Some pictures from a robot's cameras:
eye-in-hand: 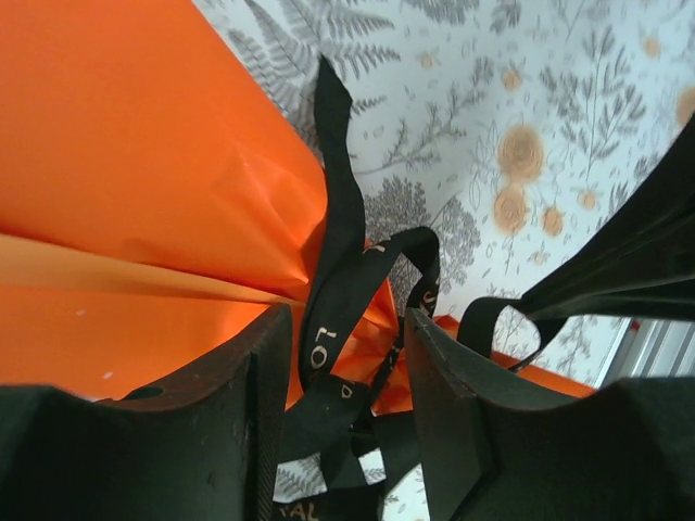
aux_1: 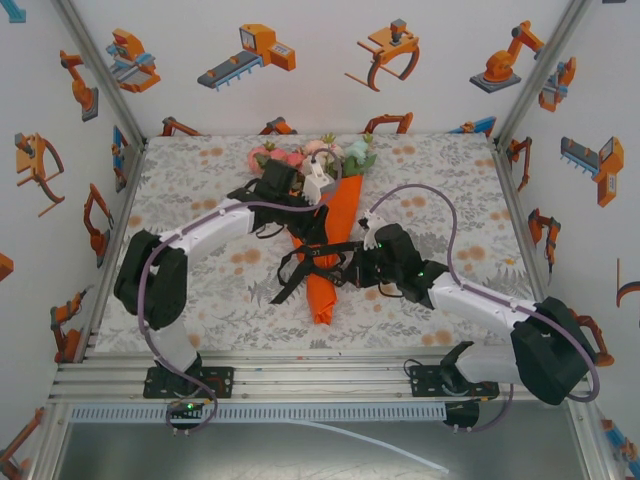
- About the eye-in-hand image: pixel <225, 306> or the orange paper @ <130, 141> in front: The orange paper @ <130, 141>
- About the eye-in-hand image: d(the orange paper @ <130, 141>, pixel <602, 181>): 325 mm
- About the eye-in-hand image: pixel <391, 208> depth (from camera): 272 mm
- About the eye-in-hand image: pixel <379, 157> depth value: 269 mm
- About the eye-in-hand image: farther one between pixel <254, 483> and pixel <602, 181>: Pixel <602, 181>
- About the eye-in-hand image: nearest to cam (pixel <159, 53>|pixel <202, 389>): Pixel <202, 389>
